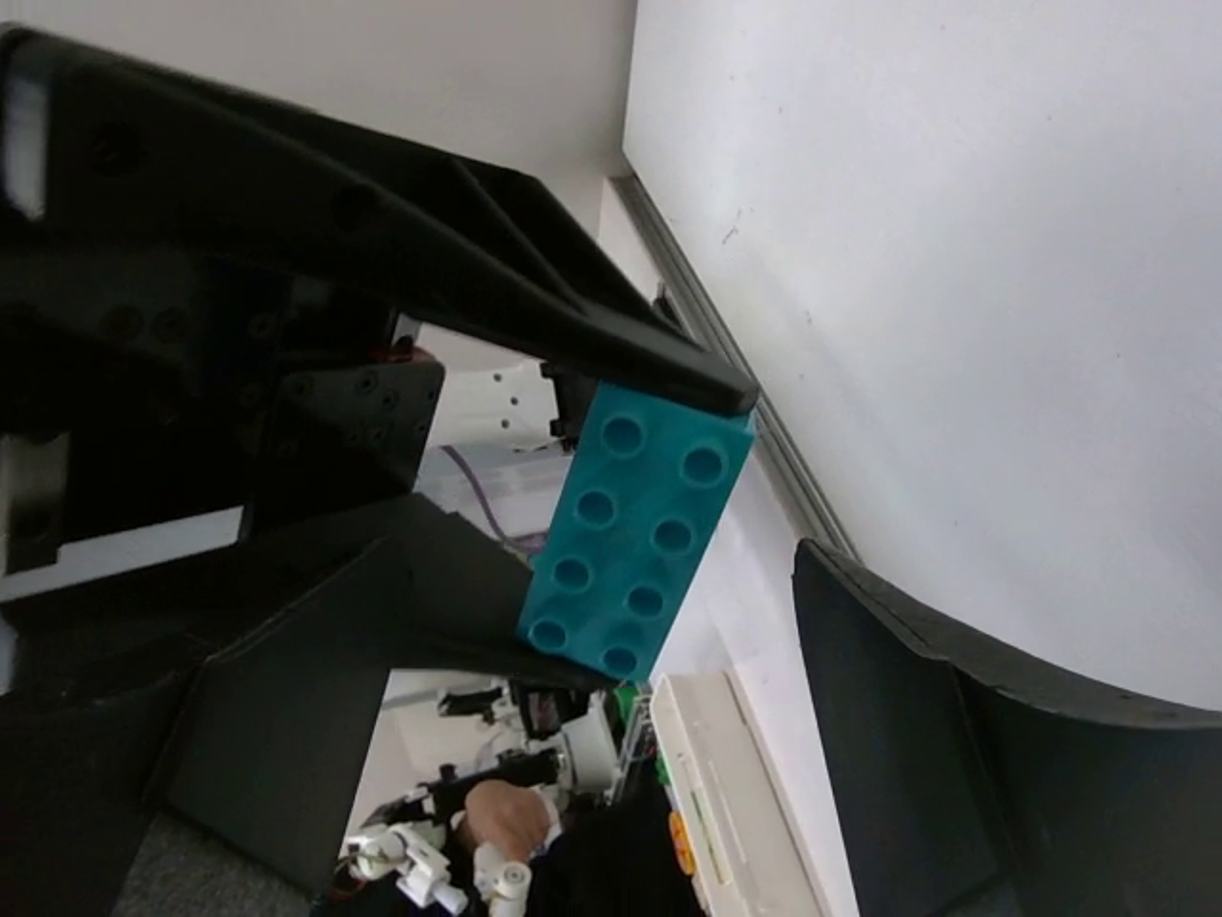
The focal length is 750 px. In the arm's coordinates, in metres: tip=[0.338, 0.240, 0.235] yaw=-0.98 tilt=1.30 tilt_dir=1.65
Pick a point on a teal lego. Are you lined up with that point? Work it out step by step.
Teal lego: pixel (640, 535)
Spot straight below the gripper: (598, 549)
Offset right in the image ≈ -0.001 m
Offset up in the image ≈ 0.002 m
Image right, in the arm's axes = (cos(yaw), sin(yaw)) = (cos(-0.98), sin(-0.98)) = (0.557, -0.830)
Image up, in the arm's axes = (-sin(yaw), cos(yaw)) = (0.830, 0.557)
Move = offset right · image right + offset up · image up = -0.001 · (0.557, -0.830) + 0.002 · (0.830, 0.557) = (0.001, 0.002) m
New position = tip + move = (0.338, 0.240) + (0.001, 0.002) = (0.339, 0.242) m
Distance to move = √(0.001² + 0.002²) = 0.002 m
Lined up (within 0.02 m)? 0.002 < 0.02, so yes
